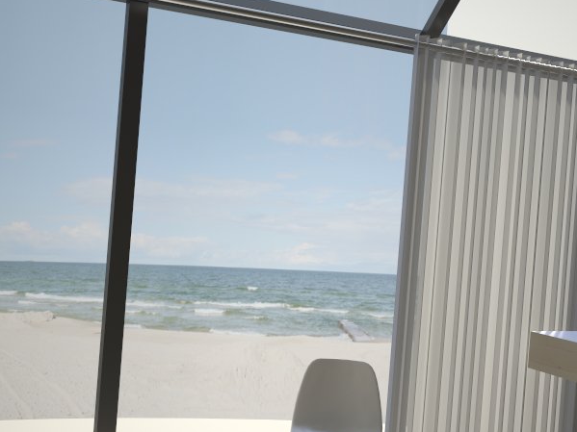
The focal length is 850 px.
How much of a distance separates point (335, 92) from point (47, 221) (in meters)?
5.09

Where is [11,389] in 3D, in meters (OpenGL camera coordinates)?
(-4.22, -2.64, -13.20)

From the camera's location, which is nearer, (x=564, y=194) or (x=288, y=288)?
(x=564, y=194)

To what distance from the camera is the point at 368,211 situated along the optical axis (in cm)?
1440

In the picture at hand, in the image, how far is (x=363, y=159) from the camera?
47.2 ft

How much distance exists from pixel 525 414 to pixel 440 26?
1.95 m

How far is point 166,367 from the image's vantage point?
45.6ft

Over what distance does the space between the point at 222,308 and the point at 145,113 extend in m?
3.40

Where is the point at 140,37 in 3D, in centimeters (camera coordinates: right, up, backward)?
(-58, 71, -339)

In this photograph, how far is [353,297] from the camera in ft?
47.3

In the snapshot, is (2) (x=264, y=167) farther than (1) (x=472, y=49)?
Yes

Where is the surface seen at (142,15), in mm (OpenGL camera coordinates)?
(-577, 792, -3386)

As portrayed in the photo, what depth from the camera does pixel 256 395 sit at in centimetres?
1422

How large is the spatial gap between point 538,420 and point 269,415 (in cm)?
1042

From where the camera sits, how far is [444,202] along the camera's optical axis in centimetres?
394

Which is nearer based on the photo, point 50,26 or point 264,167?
point 50,26

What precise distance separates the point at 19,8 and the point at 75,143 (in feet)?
7.16

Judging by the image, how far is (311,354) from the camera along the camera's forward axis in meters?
14.3

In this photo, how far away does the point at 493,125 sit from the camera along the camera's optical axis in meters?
4.04

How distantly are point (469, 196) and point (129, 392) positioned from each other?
10.8 meters

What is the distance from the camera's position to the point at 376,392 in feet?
11.4

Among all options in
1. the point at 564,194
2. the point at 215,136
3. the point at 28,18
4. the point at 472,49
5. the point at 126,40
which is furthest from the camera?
the point at 215,136

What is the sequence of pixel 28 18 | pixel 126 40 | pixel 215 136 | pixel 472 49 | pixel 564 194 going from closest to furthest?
pixel 126 40
pixel 472 49
pixel 564 194
pixel 28 18
pixel 215 136
